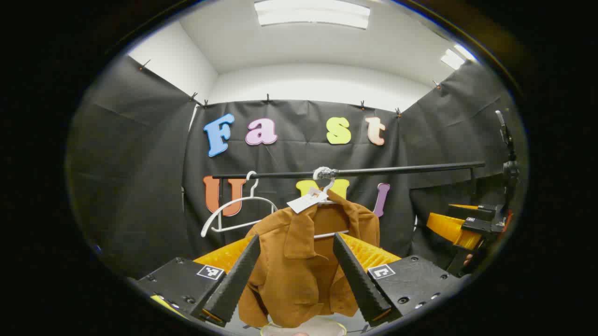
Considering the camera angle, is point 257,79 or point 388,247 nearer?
point 388,247

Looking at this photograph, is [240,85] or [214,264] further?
[240,85]

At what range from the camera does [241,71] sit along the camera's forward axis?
1.48 meters

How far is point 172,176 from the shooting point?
0.68 m

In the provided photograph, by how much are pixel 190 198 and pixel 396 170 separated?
1066mm

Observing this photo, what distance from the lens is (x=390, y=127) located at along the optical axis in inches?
35.20

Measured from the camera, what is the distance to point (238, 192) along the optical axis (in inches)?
31.22

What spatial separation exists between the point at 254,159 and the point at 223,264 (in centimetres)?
80.9

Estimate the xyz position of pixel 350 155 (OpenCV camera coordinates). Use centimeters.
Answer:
(32.1, -11.5, 86.9)

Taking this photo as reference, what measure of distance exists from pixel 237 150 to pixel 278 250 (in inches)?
29.42

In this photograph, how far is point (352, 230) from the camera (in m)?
0.28

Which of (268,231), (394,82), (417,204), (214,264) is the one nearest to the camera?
(214,264)

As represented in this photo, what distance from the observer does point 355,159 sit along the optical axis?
33.64 inches

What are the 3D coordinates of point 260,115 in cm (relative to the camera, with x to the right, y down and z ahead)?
(-23.7, -40.8, 88.2)

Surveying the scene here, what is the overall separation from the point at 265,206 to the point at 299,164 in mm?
328

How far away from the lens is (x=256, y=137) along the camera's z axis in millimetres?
854

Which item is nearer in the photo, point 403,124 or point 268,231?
point 268,231

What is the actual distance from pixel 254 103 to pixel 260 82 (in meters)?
0.91

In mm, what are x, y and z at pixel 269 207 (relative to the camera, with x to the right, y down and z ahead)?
(-153, 226, 788)

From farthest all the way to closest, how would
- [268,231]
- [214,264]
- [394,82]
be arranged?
[394,82] → [268,231] → [214,264]

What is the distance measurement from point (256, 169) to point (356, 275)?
2.689ft

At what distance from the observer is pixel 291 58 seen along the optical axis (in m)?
1.47

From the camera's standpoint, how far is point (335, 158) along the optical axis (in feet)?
2.80
